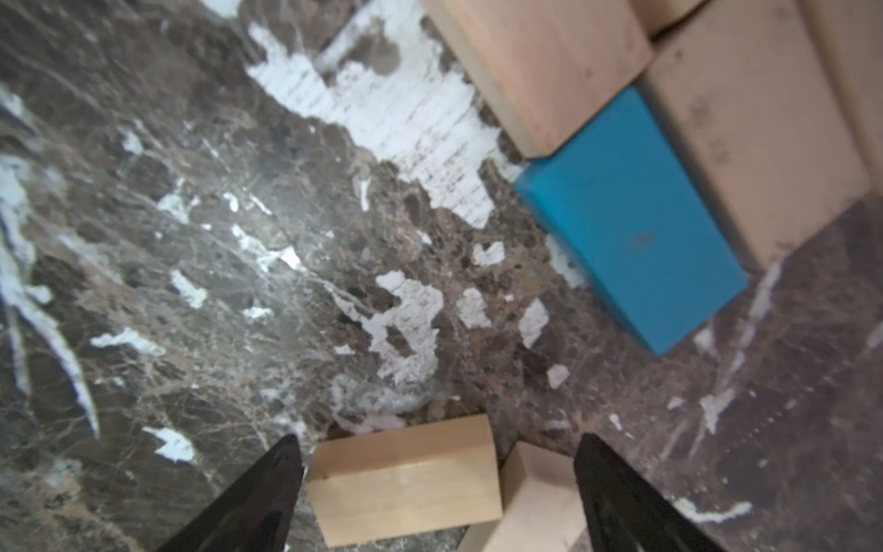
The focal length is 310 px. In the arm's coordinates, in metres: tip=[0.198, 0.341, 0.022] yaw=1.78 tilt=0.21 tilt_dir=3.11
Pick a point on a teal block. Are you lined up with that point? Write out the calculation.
Teal block: at (611, 194)
Where the gripper would land: (439, 445)
Gap right in the image: about 0.040 m
Gap up in the image: about 0.072 m
Image right, in the arm's axes = (cos(yaw), sin(yaw)) = (cos(1.78), sin(1.78)) = (-0.208, 0.978)
Image up, in the arm's axes = (-sin(yaw), cos(yaw)) = (-0.978, -0.208)
Move = gap right * image right + gap up * image up = 0.040 * (-0.208, 0.978) + 0.072 * (-0.978, -0.208) = (-0.079, 0.024) m
Target = tip + move = (0.198, 0.341) + (-0.079, 0.024) = (0.119, 0.365) m
Distance to move = sqrt((-0.079)^2 + 0.024^2) = 0.083 m
Lined up (within 0.02 m)? 0.083 >= 0.02, so no
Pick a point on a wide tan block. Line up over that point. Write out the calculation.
Wide tan block: at (403, 481)
Where the gripper would land: (439, 445)
Gap right in the image: about -0.012 m
Gap up in the image: about -0.010 m
Image right, in the arm's axes = (cos(yaw), sin(yaw)) = (cos(1.78), sin(1.78)) = (-0.208, 0.978)
Image up, in the arm's axes = (-sin(yaw), cos(yaw)) = (-0.978, -0.208)
Move = gap right * image right + gap up * image up = -0.012 * (-0.208, 0.978) + (-0.010) * (-0.978, -0.208) = (0.012, -0.010) m
Target = tip + move = (0.198, 0.341) + (0.012, -0.010) = (0.210, 0.331) m
Distance to move = sqrt(0.012^2 + (-0.010)^2) = 0.016 m
Lined up before moving (within 0.02 m)? 0.016 < 0.02, so yes
